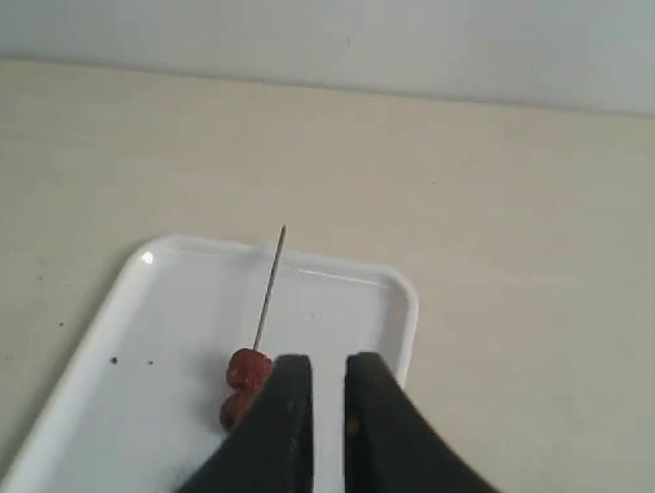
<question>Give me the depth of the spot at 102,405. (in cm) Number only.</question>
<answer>37.4</answer>
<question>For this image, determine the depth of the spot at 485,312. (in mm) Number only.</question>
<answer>391</answer>
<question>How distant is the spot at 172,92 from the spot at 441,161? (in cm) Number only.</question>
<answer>24.4</answer>
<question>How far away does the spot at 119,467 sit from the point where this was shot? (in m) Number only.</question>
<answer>0.351</answer>
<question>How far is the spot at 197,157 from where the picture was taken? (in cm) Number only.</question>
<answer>49.9</answer>
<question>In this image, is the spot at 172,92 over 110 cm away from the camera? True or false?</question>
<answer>False.</answer>
